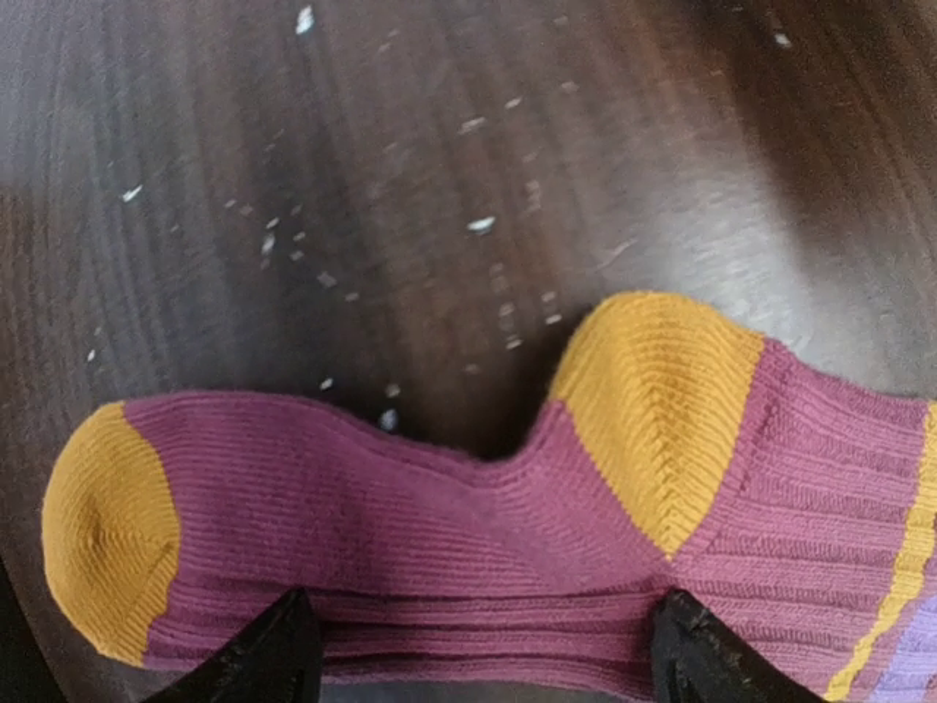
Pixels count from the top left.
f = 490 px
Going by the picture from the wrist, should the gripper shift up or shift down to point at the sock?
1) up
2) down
1)
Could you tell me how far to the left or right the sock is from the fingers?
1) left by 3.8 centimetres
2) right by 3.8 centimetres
2)
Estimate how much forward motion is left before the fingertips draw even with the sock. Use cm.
0.8 centimetres.
